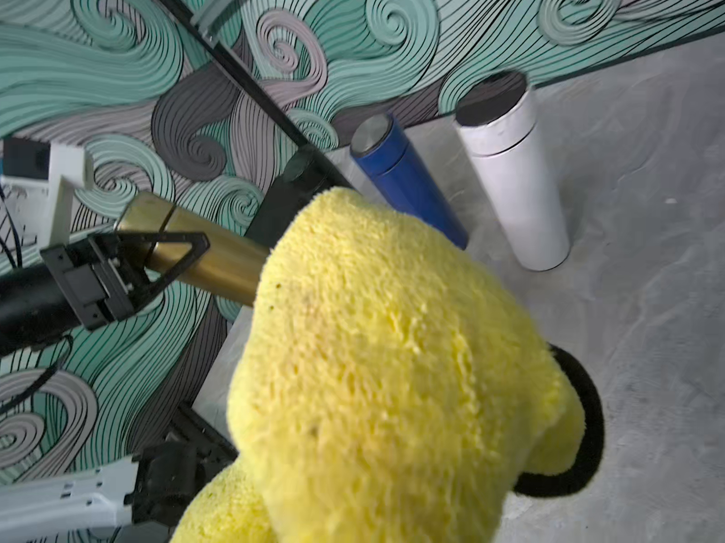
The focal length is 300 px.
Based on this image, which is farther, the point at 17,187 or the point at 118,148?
the point at 118,148

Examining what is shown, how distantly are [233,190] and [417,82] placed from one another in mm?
535

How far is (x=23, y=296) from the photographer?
0.241m

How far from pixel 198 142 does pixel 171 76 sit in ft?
0.455

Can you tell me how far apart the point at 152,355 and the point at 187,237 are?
0.595m

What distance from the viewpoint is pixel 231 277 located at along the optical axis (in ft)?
1.047

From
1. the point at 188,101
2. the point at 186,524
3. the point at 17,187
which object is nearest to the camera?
the point at 186,524

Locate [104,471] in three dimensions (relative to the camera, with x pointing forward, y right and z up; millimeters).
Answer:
(414, -332, -240)

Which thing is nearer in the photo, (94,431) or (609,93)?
(609,93)

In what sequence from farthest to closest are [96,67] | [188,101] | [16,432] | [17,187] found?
[188,101], [96,67], [16,432], [17,187]

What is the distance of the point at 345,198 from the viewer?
0.069 meters

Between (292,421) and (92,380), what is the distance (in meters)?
0.834

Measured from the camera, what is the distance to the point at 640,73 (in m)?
0.416

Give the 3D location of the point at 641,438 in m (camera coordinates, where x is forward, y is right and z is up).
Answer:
(0.263, 0.252, -0.141)

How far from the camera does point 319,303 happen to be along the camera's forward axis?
0.056 m

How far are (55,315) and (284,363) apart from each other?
0.984 ft

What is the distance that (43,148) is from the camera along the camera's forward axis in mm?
250

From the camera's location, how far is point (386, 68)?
658mm

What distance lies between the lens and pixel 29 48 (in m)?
0.573

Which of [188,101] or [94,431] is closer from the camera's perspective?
[94,431]

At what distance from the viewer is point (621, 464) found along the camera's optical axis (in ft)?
0.865

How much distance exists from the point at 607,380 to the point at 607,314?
0.220 feet

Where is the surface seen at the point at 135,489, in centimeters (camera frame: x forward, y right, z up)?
(41.0, -29.0, -26.1)
